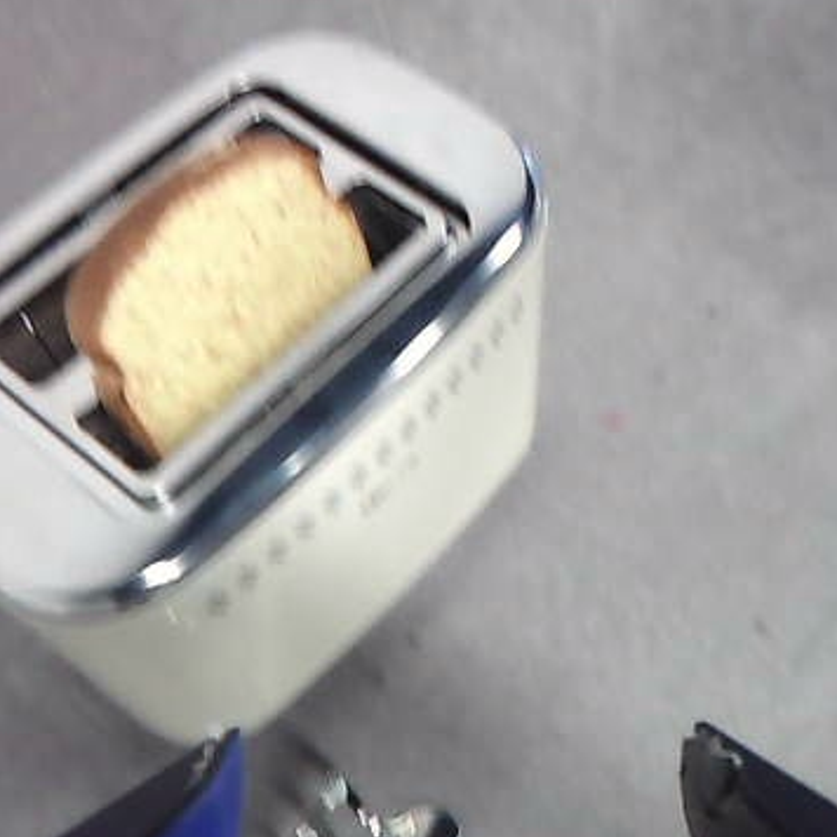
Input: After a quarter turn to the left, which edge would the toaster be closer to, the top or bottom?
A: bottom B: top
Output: A: bottom
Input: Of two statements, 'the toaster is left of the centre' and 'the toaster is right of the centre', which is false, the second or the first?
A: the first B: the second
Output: B: the second
